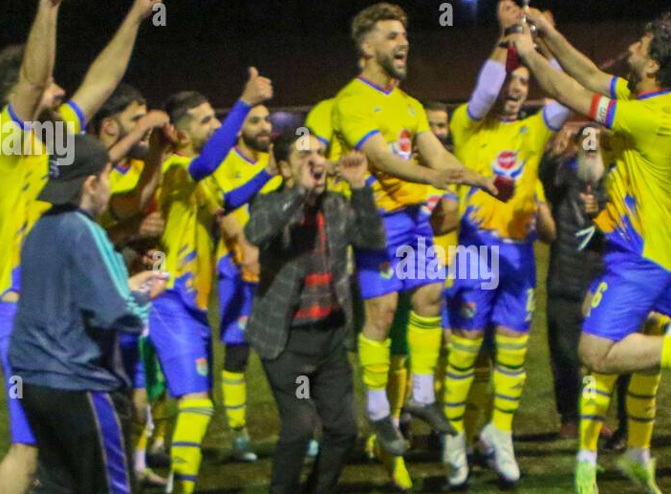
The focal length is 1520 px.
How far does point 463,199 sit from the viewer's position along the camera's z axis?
883 centimetres

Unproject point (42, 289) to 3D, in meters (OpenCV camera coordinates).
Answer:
(-1.07, 0.16, 5.65)

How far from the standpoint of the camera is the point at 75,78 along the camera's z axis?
210 feet

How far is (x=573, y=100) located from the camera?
7458 millimetres

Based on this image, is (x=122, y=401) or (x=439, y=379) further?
(x=439, y=379)

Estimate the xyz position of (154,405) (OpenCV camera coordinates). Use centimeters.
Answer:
(-114, 100, 969)

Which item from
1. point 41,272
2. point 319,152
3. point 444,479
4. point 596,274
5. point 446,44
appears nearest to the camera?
point 41,272

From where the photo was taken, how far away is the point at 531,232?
8.76 meters

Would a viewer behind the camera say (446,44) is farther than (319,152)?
Yes

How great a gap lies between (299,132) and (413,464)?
8.40ft

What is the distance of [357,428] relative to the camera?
7.53 m

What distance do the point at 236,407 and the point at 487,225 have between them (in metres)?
1.96

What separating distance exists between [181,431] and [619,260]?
94.1 inches

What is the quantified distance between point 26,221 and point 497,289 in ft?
10.5

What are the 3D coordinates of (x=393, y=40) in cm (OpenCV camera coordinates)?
(31, -111, 821)

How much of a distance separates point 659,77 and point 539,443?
10.5 feet

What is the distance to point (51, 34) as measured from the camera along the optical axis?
6.17m

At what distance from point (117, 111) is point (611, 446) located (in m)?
4.10

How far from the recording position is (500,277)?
8657mm

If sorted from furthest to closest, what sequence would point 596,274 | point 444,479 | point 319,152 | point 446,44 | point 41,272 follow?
point 446,44
point 596,274
point 444,479
point 319,152
point 41,272

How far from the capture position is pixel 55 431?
18.7 ft

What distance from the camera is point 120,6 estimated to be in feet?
261

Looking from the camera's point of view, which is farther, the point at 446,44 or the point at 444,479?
the point at 446,44
